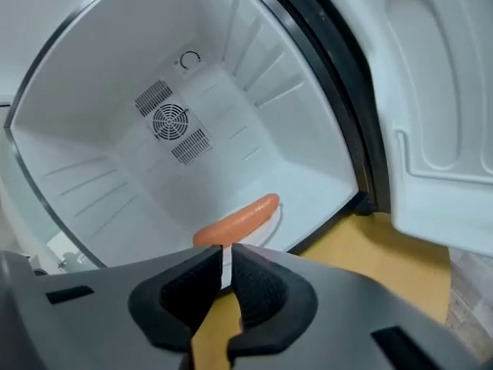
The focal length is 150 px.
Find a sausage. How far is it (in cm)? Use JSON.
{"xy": [235, 227], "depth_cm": 23.5}
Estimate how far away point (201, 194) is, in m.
0.367
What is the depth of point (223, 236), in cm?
23.6
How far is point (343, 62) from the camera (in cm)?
8.4
